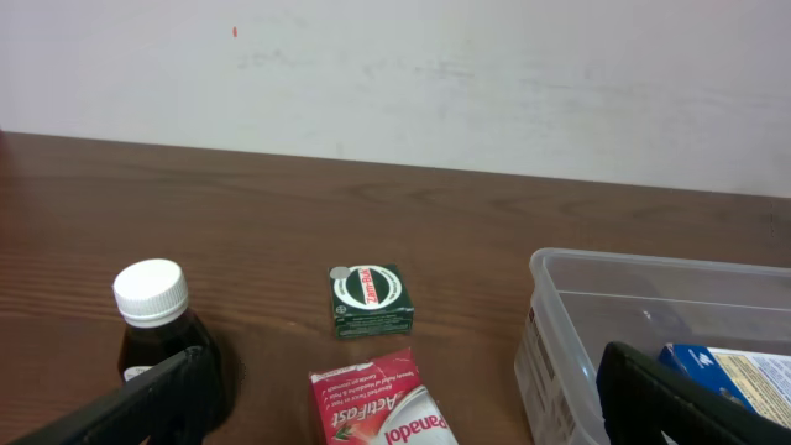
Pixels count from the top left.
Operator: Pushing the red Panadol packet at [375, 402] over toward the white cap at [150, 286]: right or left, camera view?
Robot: Left.
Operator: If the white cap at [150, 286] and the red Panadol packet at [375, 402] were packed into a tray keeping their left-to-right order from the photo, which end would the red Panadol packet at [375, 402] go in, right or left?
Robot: Right.
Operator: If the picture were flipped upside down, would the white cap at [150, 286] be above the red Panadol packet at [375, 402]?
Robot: No.
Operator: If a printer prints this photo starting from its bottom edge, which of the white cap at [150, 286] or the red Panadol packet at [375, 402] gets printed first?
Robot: The red Panadol packet.
